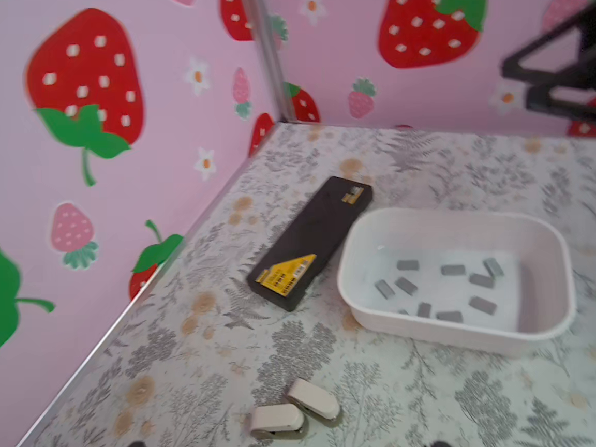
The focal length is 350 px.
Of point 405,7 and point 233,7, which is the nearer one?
point 405,7

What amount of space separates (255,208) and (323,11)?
0.383 meters

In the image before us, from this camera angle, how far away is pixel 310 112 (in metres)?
0.898

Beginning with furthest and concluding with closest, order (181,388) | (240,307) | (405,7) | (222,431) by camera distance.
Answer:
(405,7), (240,307), (181,388), (222,431)

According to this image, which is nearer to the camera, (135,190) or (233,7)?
(135,190)

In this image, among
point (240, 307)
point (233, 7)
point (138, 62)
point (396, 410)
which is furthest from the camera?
point (233, 7)

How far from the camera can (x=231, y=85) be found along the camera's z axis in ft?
2.479

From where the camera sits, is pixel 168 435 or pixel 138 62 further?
pixel 138 62

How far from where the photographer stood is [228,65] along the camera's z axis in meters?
0.744

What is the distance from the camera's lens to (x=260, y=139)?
2.835 feet

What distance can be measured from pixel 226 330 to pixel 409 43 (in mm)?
582

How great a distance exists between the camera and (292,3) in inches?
29.11

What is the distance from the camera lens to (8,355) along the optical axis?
45.6cm

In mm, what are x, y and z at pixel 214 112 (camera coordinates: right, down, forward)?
(-171, -206, 725)

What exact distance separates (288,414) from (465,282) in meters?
0.278

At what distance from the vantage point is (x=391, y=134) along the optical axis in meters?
0.722

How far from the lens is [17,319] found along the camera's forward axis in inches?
18.17

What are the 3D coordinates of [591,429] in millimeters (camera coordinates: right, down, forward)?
(285, 187, 324)

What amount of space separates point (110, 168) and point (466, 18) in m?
0.623

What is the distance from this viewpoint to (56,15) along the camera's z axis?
47.2 cm

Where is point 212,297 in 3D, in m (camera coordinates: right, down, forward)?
(-0.139, 0.114, 0.550)

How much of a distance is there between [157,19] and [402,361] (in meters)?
0.613

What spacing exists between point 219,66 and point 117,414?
0.608m
